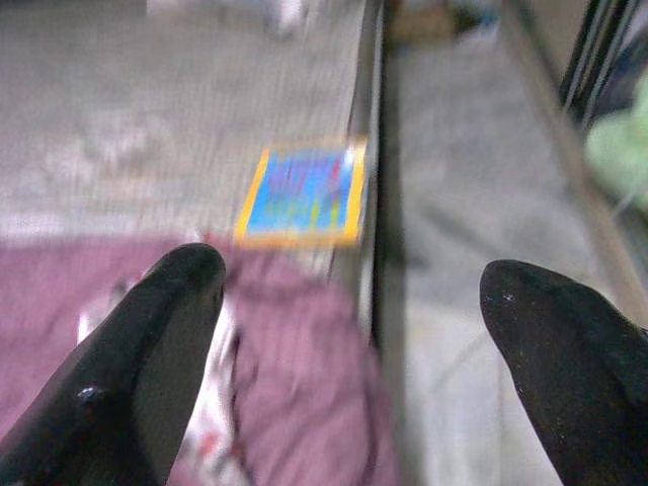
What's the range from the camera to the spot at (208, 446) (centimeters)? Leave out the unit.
32
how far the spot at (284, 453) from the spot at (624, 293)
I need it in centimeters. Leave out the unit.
79
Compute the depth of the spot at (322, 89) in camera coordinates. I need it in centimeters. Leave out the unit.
73
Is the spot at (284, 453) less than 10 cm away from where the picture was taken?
No.
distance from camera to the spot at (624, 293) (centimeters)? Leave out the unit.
81
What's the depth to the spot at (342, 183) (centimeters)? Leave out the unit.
54
